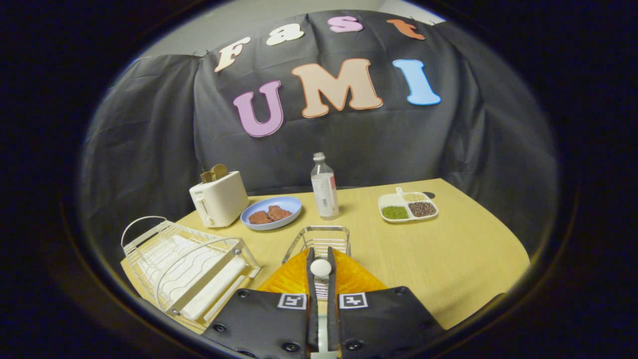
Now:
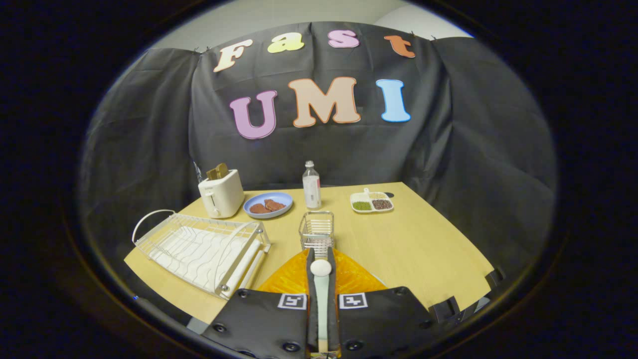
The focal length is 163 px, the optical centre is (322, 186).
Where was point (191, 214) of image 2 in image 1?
[191, 222]
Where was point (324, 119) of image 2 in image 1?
[339, 106]
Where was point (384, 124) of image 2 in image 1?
[412, 108]
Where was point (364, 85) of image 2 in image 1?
[379, 66]
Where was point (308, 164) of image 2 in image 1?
[317, 157]
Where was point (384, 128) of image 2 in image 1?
[412, 113]
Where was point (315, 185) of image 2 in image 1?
[328, 186]
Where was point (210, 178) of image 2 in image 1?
[204, 181]
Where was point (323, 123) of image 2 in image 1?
[339, 111]
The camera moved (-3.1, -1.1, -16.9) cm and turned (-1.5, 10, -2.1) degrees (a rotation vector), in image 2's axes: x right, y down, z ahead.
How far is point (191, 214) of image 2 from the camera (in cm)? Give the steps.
Match in image 1: (191, 222)
Lens distortion: too large to triangulate
Depth ≈ 61.2 cm
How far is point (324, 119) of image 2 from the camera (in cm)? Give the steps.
Match in image 1: (339, 106)
Lens distortion: too large to triangulate
Depth ≈ 78.2 cm
